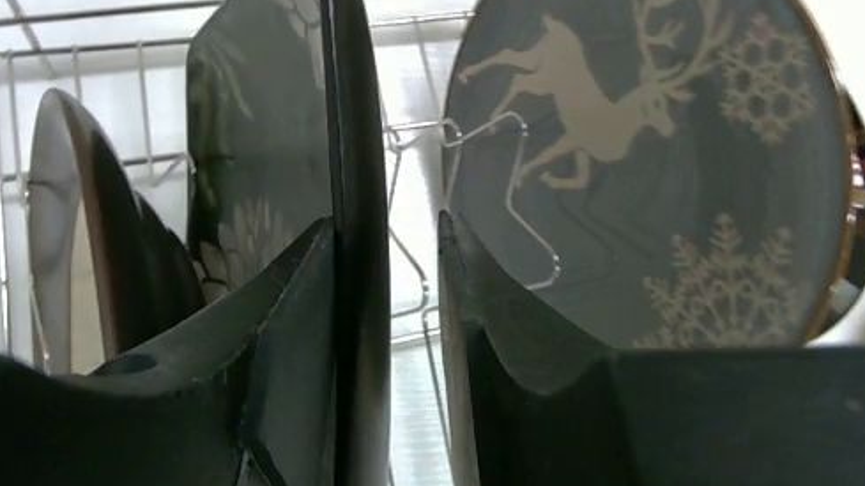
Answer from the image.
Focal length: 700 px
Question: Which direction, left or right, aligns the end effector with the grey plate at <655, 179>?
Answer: Right

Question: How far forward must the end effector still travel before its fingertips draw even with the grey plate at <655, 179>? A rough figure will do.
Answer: 0.09 metres

